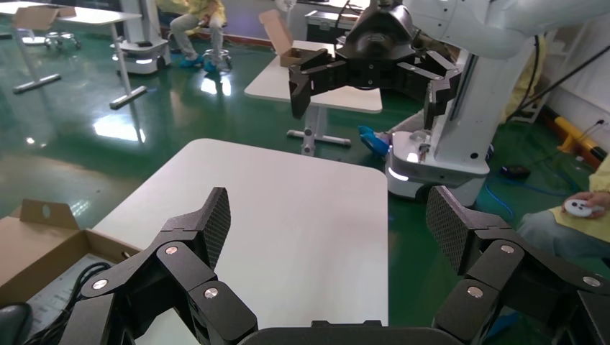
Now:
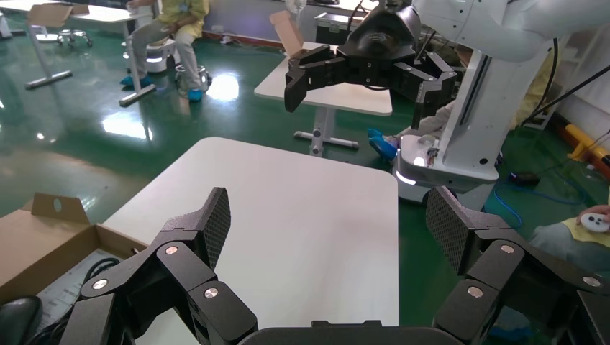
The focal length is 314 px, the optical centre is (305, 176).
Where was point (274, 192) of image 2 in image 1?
[264, 193]
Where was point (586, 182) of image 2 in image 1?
[576, 173]
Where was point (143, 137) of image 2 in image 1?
[135, 139]
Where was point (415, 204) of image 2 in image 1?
[407, 200]
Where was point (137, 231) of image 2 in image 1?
[128, 235]
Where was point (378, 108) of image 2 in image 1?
[368, 106]
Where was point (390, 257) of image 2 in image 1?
[380, 254]
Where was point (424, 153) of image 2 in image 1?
[415, 149]
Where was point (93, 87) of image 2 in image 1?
[82, 90]
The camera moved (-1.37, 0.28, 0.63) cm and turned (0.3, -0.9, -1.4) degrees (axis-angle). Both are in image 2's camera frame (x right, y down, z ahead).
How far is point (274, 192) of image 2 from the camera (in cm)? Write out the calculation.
Same point in image 1: (264, 193)
Lens distortion: small
Corrected for the turn = (264, 193) rotated by (-0.3, 0.9, 1.4) degrees = (269, 194)
Shift in x = 269 − 274 = -5 px, too small to triangulate
Depth by eye ≈ 77.5 cm
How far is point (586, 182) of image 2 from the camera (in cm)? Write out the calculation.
Same point in image 1: (576, 173)
Lens distortion: small
Corrected for the turn = (576, 173) rotated by (-0.3, 0.9, 1.4) degrees = (585, 181)
Shift in x = 585 − 586 = -1 px, too small to triangulate
Depth by eye ≈ 260.4 cm
